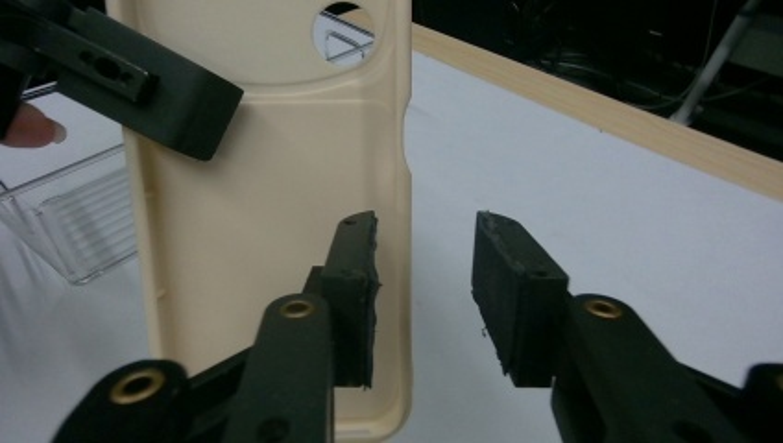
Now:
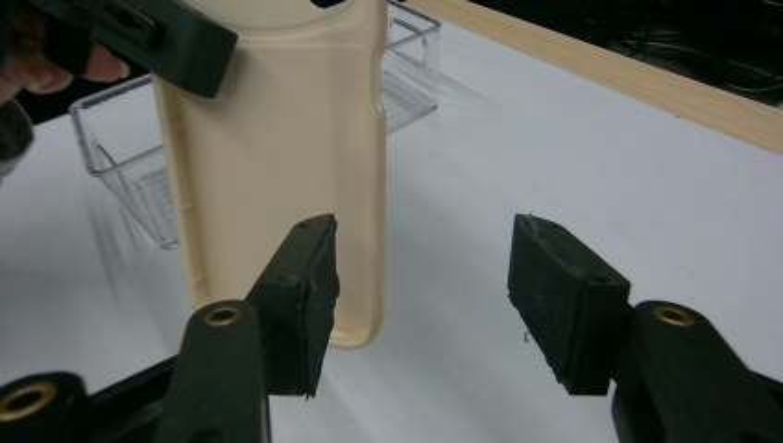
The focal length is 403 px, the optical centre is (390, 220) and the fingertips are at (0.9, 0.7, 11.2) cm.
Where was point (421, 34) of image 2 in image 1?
[360, 48]
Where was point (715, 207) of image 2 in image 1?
[640, 214]
